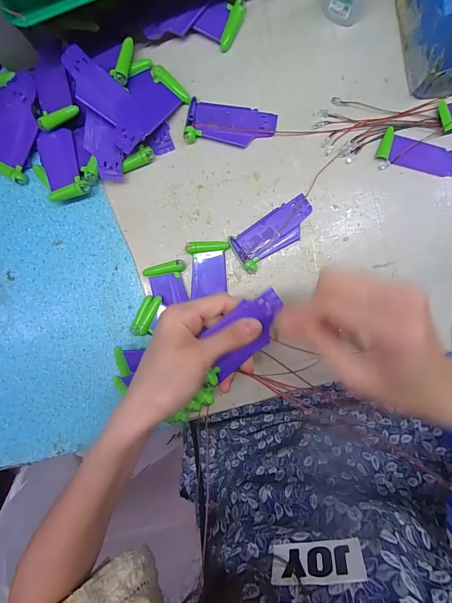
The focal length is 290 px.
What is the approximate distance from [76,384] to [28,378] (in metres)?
0.055

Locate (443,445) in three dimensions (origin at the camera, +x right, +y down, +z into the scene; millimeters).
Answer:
(289, 191, 381)

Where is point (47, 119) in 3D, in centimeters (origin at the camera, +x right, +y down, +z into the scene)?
(-17.5, -17.8, 28.1)

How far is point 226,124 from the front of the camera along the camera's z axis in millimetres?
291

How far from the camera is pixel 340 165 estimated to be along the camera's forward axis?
29.0 centimetres

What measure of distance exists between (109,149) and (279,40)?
201mm

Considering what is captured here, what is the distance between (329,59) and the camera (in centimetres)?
28.3

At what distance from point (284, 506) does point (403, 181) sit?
360mm

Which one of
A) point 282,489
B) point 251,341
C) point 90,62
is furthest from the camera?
point 282,489

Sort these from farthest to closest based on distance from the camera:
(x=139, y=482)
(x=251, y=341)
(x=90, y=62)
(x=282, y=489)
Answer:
(x=139, y=482) > (x=282, y=489) > (x=90, y=62) > (x=251, y=341)

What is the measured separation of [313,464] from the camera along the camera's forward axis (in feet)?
1.148

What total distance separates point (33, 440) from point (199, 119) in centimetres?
39.3

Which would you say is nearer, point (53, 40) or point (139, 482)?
point (53, 40)

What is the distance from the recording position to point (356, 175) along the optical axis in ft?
0.952

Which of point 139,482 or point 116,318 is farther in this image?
point 139,482

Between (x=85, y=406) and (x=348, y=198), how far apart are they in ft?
1.179

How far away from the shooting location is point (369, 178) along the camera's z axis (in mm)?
290

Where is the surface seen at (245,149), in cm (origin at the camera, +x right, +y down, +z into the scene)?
(2.0, -15.7, 29.6)

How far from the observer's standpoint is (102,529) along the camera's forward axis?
0.824 feet

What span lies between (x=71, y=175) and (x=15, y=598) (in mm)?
374

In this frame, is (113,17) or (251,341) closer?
(251,341)

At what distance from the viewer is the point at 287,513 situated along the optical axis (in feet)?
0.995

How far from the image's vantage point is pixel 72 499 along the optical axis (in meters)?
0.225
